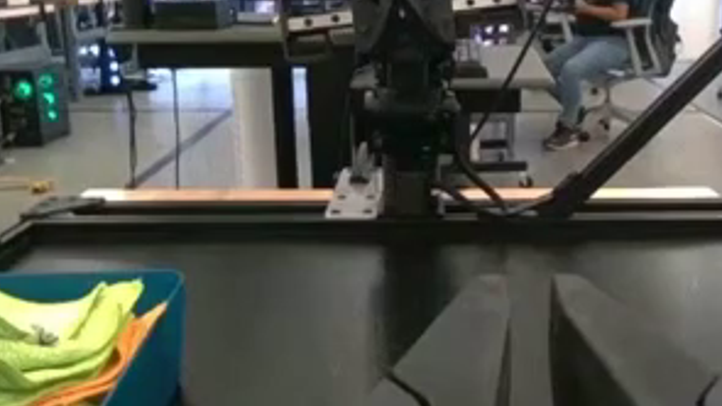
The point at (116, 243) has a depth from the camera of 31 in.
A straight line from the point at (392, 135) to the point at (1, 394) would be 19 in long.
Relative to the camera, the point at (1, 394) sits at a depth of 14 in.
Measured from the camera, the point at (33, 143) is 203 in away.
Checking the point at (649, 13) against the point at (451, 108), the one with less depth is the point at (451, 108).
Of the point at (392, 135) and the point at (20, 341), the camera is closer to the point at (20, 341).
